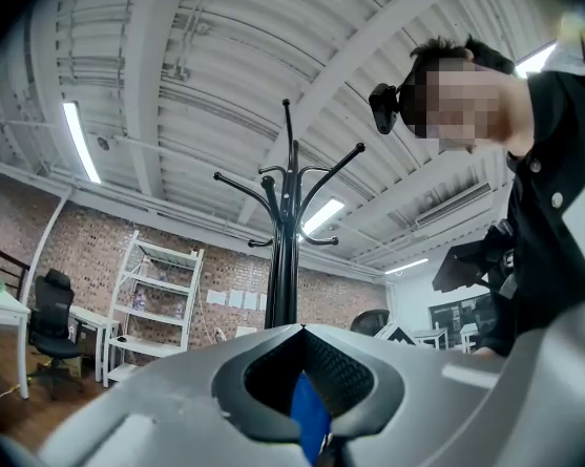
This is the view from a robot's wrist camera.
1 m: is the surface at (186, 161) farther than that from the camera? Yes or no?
yes
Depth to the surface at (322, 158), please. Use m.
1.91 m
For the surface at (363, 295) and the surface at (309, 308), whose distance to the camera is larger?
the surface at (363, 295)
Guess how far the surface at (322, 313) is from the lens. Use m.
3.37 m
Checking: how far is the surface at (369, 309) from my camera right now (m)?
4.26 m
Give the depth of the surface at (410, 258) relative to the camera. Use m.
4.03 m
